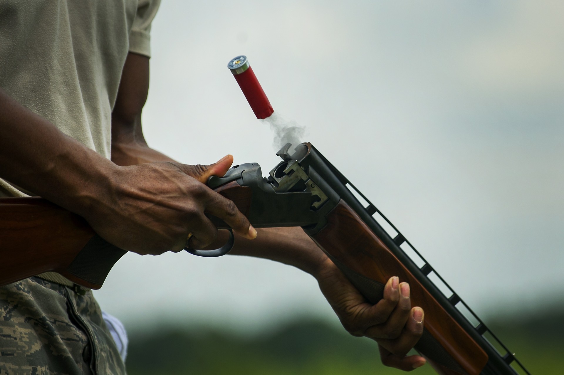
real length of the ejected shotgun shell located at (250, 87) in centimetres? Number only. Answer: 6.8
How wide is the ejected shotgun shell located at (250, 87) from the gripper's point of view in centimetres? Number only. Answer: 1.9
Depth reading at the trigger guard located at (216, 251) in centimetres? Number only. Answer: 68.9
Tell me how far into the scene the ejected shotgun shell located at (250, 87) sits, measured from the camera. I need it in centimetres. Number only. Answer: 68.3
